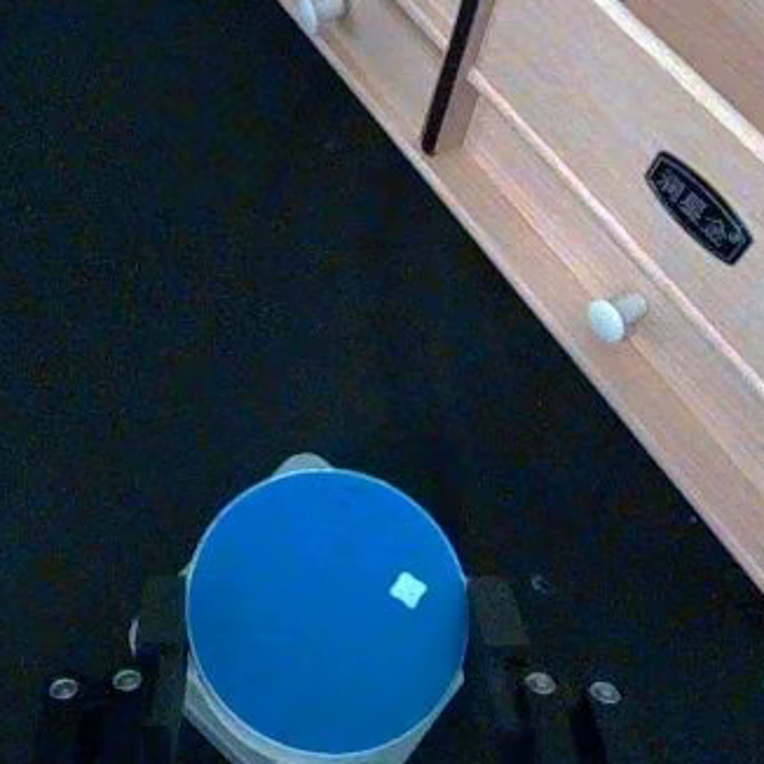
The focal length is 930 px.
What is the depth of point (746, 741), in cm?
21.4
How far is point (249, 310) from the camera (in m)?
0.266
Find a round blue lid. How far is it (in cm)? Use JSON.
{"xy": [324, 587], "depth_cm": 15.5}
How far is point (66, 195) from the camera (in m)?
0.283
